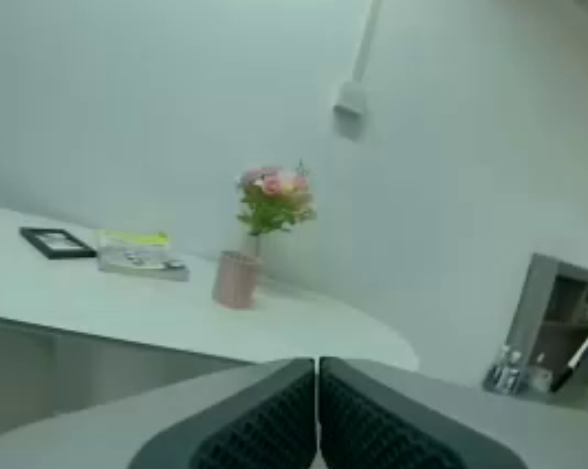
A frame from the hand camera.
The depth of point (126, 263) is 73.5 cm.
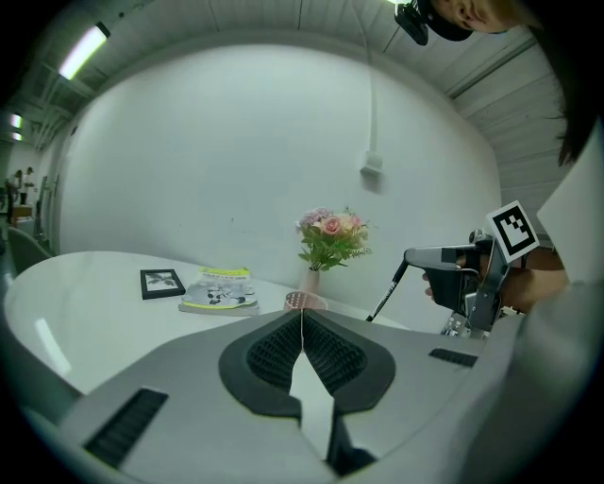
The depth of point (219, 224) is 55.1 cm.
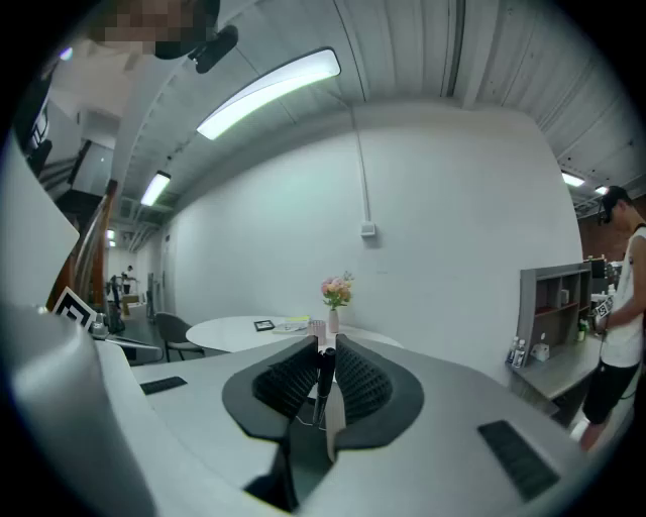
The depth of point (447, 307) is 71.4 cm.
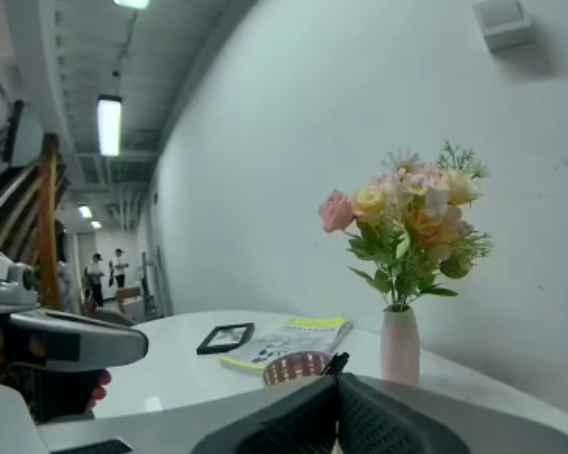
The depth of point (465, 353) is 31.1 cm.
